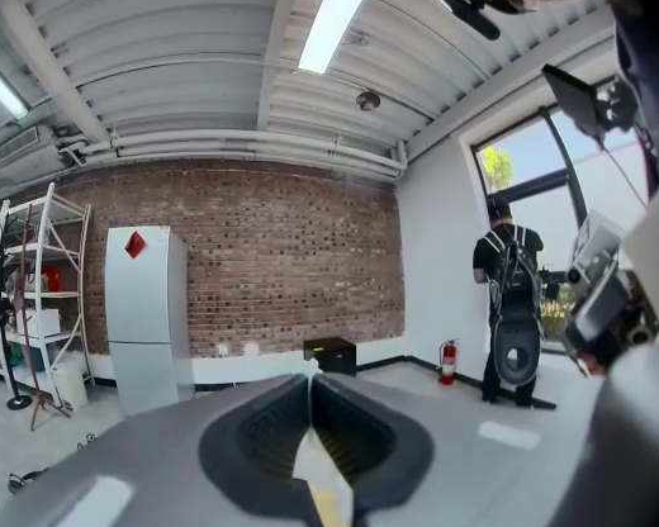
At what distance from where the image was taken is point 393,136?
2.20m

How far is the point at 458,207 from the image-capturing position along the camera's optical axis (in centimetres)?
185.2

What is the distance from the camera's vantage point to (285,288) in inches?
76.08

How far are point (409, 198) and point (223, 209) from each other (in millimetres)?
2317

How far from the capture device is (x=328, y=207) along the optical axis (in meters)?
2.26

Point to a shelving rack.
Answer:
(15,303)

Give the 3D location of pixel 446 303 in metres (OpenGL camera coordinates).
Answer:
(1.313, -0.422, -1.960)

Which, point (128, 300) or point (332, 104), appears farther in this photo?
point (332, 104)

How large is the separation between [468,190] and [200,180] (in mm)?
2790

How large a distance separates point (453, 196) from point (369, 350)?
202.4 centimetres

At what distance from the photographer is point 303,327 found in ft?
6.41

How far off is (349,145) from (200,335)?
282.9 cm

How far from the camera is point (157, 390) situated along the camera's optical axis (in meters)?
0.86

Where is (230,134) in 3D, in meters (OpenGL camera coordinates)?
(-0.890, 1.233, -1.470)

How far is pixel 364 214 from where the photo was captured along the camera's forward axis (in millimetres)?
2445

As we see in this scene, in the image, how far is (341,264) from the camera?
222.4 cm

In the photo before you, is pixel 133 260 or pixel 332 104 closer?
pixel 133 260

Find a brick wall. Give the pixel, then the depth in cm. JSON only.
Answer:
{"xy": [289, 260], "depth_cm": 198.6}

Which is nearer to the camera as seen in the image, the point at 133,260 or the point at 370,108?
the point at 133,260
